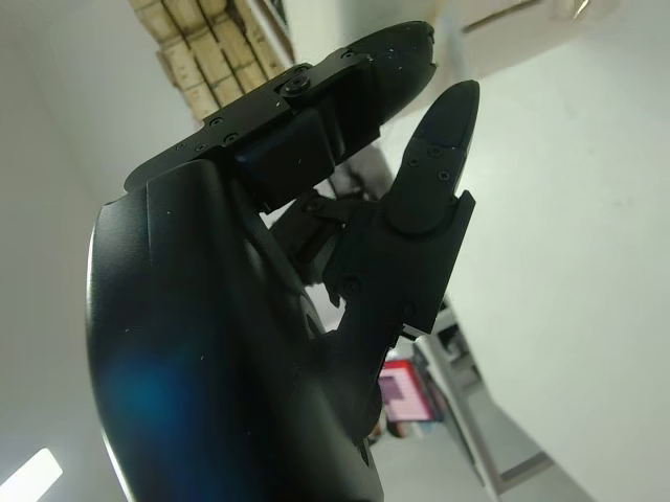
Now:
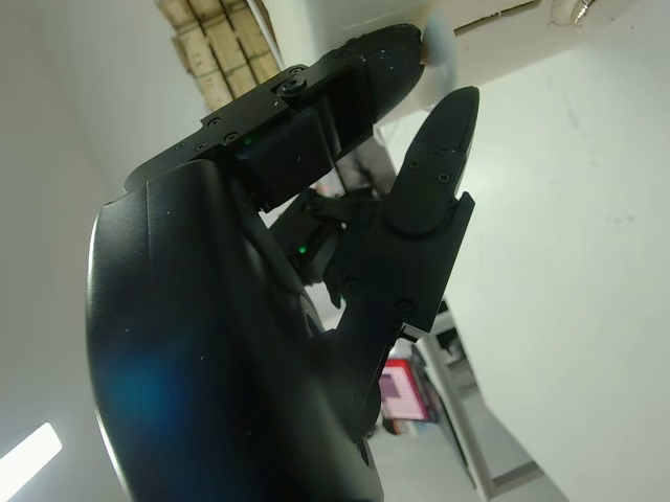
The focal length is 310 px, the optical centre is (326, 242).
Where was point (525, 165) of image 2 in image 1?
[525, 158]
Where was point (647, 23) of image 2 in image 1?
[641, 16]
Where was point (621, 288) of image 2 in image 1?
[627, 270]
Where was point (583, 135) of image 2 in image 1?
[583, 125]
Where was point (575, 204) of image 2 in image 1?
[577, 192]
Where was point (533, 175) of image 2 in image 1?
[534, 166]
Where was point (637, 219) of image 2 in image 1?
[639, 202]
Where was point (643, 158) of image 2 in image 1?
[643, 143]
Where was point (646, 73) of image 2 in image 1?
[642, 63]
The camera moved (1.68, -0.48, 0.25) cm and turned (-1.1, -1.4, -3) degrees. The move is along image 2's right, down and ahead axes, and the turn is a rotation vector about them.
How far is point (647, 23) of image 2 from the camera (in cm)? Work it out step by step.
In image 1: (641, 16)
Lens distortion: too large to triangulate
Estimated depth ≈ 15.1 cm
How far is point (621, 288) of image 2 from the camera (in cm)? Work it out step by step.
In image 1: (627, 270)
Lens distortion: small
With the camera's turn undone = (627, 270) rotated by (1.1, 1.4, 3) degrees = (640, 281)
Shift in x = 640 - 621 = 19 px
Pixels from centre = 640 - 326 = 314 px
Depth = (focal length * move right - pixels from centre * move ahead) / shift = (310 * 1.68 - 314 * 0.25) / 19 = (520.8 - 78.5) / 19 = 442.3 / 19 = 23.3 cm
